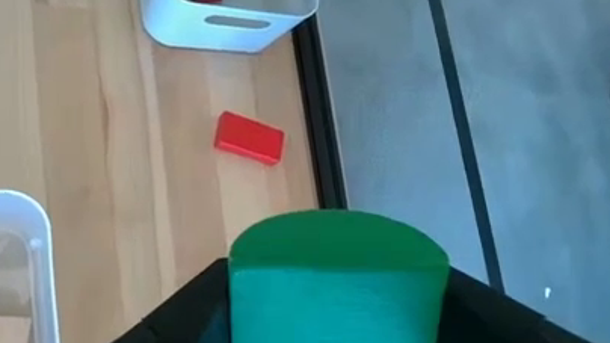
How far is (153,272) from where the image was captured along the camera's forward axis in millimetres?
381

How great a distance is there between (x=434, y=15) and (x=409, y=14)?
125 millimetres

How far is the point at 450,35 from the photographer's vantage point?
1952mm

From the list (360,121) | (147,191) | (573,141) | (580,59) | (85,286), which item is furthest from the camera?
(580,59)

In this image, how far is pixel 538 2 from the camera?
2321 mm

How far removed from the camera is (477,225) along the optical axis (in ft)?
5.859

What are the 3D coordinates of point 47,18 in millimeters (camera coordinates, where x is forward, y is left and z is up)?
(387, 207, 123)

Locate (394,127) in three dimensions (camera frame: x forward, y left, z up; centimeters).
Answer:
(168.1, -29.6, 14.3)

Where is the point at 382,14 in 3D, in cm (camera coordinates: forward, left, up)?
(178.3, -26.8, 54.7)

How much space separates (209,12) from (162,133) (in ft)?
0.348

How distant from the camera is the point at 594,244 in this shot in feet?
6.963

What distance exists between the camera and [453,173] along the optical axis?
70.19 inches

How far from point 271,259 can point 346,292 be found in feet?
0.049

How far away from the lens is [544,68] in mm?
2222

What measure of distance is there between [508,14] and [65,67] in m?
2.151

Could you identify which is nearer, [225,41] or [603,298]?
[225,41]

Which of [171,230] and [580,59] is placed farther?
[580,59]

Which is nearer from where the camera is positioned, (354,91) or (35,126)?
(35,126)

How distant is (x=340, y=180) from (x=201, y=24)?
0.189 metres

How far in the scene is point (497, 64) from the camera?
2.061m

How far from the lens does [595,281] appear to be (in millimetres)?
2074

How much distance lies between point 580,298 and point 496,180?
0.622m

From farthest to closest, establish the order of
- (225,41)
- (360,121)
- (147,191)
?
(360,121) → (225,41) → (147,191)
